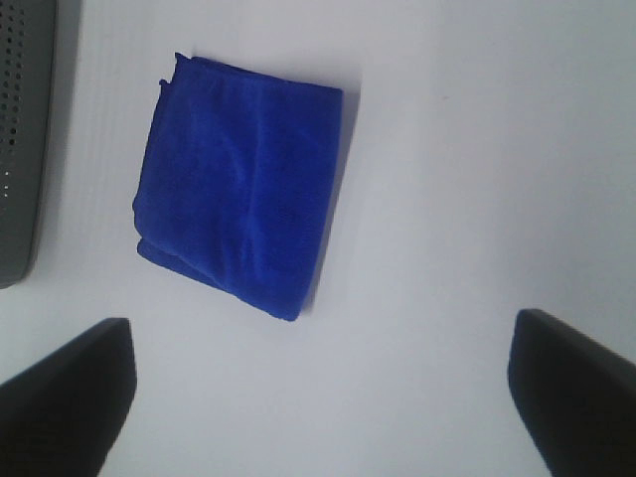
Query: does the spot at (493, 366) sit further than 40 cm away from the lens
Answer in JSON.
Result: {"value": false}
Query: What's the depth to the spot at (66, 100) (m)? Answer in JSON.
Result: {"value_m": 0.491}
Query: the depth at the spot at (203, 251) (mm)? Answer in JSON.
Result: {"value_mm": 361}
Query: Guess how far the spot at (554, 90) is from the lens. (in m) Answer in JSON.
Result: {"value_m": 0.286}
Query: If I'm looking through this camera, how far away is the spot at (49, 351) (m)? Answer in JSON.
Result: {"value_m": 0.489}
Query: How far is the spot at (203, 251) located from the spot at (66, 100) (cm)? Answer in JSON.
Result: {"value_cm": 25.2}
